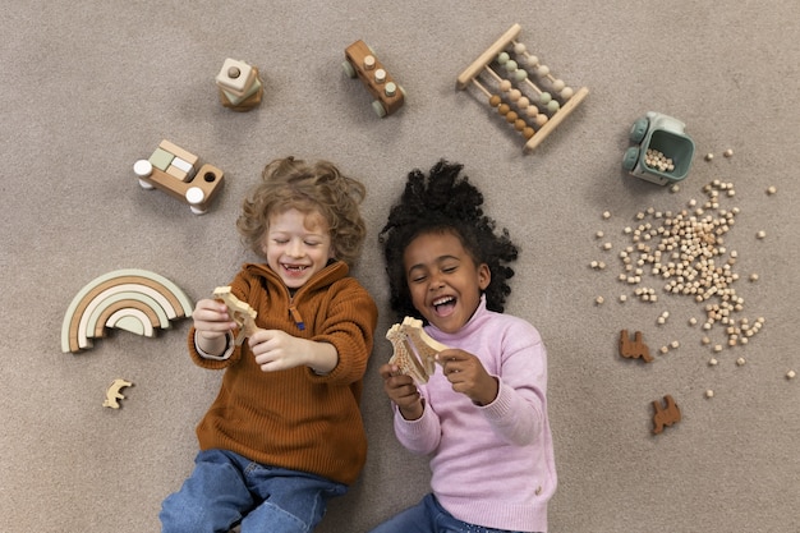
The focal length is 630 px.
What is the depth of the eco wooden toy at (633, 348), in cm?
129.2
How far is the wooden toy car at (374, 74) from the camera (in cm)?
134.0
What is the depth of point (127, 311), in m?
1.304
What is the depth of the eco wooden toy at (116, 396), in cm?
130.2
